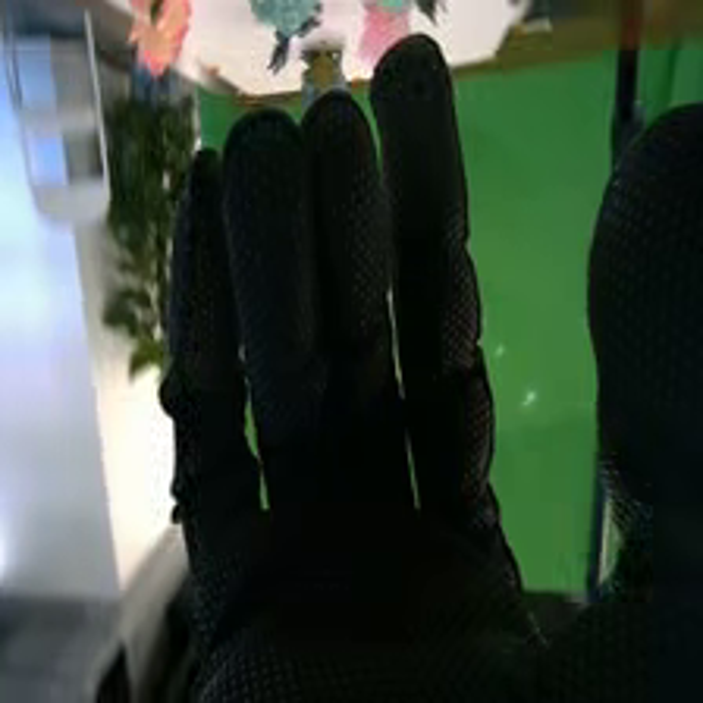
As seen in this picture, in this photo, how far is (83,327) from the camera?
2.654m

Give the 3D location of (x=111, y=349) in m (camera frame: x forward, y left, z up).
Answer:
(2.844, 1.966, -0.005)

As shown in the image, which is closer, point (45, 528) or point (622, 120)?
point (622, 120)

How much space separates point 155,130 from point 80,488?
1720 millimetres

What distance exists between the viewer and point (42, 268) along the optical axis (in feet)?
8.525

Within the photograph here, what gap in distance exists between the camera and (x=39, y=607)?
294.4cm

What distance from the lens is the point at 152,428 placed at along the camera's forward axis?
3250 mm

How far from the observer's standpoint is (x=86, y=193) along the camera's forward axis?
243.7 centimetres

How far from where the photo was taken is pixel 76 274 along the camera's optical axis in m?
2.607

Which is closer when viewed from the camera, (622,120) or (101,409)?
(622,120)

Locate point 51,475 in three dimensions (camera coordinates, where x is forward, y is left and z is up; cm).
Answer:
(279.6, 241.0, -56.7)

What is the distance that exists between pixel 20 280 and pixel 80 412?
2.199 ft

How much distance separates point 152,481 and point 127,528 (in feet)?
1.036

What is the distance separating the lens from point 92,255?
2.681m

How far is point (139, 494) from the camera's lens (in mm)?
3128

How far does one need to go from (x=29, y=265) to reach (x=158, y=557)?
172.0 centimetres

